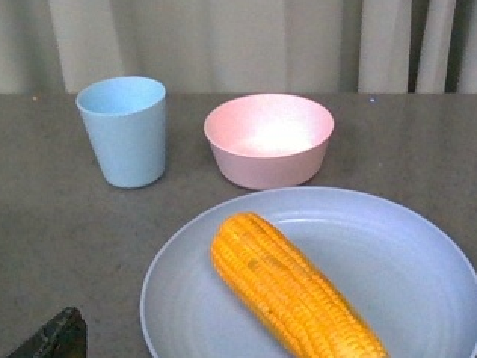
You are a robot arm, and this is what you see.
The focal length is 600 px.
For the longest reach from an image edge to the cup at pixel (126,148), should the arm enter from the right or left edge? Right
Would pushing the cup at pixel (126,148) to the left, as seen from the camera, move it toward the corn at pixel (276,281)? No
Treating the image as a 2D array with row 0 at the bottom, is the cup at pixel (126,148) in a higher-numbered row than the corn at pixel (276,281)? Yes
